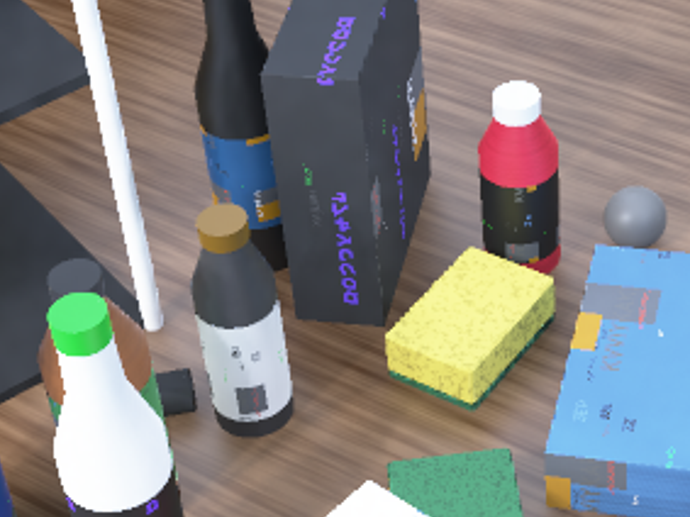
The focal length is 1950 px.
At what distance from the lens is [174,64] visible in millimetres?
1541

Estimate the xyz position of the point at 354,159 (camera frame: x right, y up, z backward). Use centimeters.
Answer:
(0.6, 6.0, -119.8)

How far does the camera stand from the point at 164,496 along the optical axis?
3.420 ft

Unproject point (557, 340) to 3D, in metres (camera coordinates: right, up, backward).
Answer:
(0.138, -0.053, -1.263)

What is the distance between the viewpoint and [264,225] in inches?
51.67

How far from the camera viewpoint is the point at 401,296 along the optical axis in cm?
130.9

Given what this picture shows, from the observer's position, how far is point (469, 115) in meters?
1.455

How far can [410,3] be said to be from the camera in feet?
4.230

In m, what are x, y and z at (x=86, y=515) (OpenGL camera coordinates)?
(-0.138, -0.137, -1.036)

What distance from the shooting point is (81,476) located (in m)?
1.015

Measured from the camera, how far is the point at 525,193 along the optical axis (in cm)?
126.1

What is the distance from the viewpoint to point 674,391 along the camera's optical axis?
3.779ft
